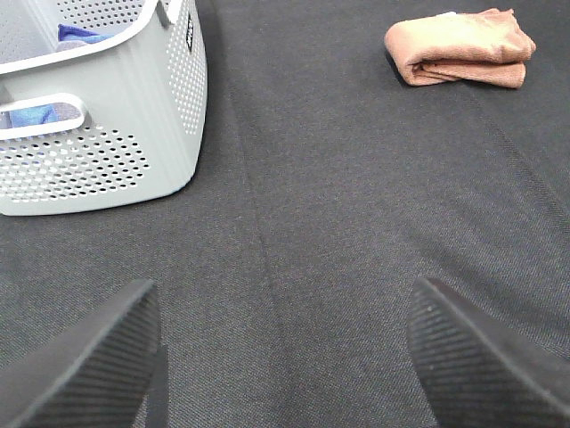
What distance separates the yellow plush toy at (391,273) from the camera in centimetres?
This image doesn't seem to have a yellow plush toy in it.
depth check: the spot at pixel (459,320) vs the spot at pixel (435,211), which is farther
Measured from the camera, the farther of the spot at pixel (459,320) and the spot at pixel (435,211) is the spot at pixel (435,211).
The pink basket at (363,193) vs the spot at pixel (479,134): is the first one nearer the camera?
I can't answer that: there isn't a pink basket in the photo.
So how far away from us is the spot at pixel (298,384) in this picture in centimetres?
Along the camera's viewing axis, the spot at pixel (298,384) is 34.5 cm out.
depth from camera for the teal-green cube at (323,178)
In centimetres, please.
The camera can't see the teal-green cube from here.
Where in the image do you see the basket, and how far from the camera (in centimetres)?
(134,151), 42.2 cm
